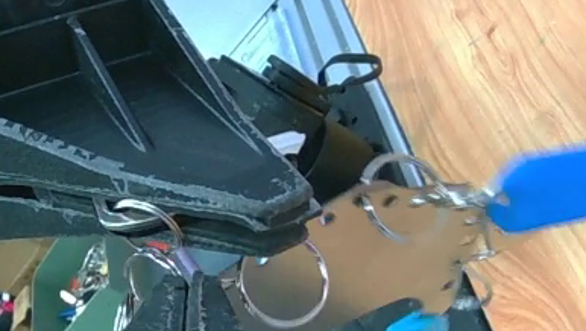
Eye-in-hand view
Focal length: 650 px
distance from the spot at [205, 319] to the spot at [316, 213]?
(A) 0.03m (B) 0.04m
B
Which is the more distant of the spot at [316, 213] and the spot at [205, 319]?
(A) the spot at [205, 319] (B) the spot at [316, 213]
B
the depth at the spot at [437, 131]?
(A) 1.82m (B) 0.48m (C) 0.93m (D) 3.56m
B
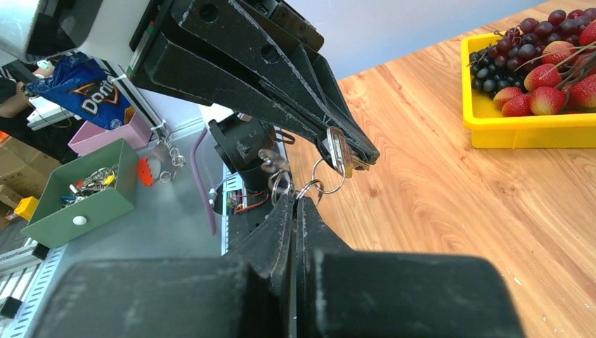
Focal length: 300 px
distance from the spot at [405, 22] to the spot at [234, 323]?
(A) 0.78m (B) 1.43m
A
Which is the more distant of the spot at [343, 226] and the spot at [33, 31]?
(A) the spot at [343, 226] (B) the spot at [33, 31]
A
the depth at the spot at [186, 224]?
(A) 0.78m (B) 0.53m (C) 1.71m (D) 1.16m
B
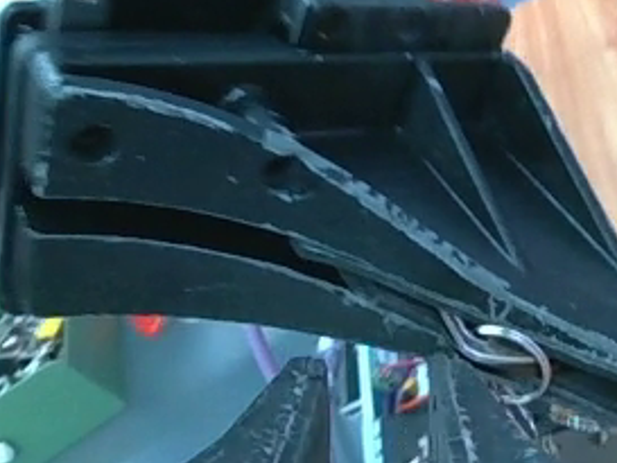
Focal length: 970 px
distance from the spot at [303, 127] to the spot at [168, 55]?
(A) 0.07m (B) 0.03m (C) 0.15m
B
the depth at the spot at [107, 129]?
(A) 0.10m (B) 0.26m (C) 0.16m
C
